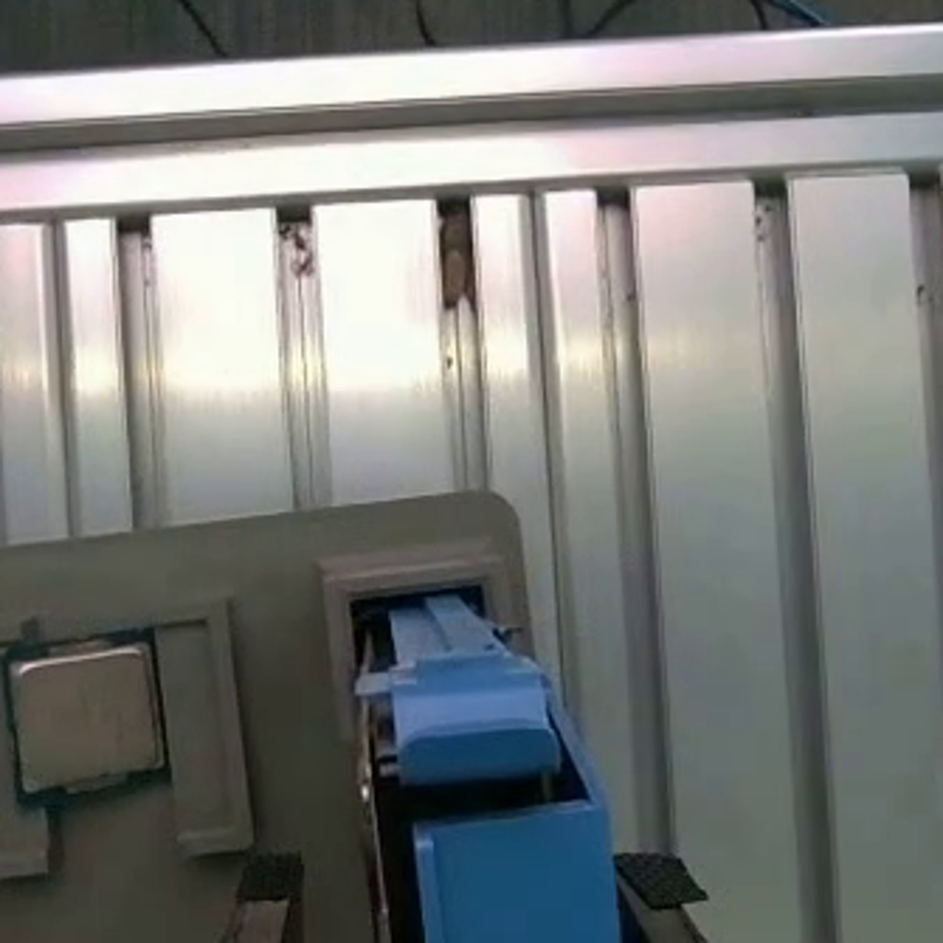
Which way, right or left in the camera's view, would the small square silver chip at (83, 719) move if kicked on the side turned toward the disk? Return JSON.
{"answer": "left"}
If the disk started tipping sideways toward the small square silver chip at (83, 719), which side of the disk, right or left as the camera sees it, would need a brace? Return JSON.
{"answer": "left"}
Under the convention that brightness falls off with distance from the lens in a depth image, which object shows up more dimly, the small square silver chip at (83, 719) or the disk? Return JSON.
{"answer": "the small square silver chip"}
